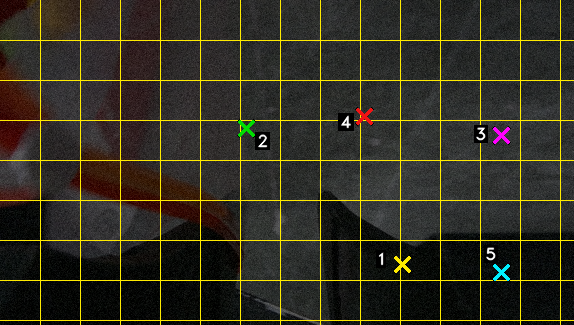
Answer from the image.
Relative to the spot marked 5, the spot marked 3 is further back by 17.4 centimeters.
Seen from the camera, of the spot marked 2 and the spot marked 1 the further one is the spot marked 2.
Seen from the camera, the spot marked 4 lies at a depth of 25.5 centimeters.
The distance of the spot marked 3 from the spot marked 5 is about 21.7 centimeters.
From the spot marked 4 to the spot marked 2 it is 13.6 centimeters.
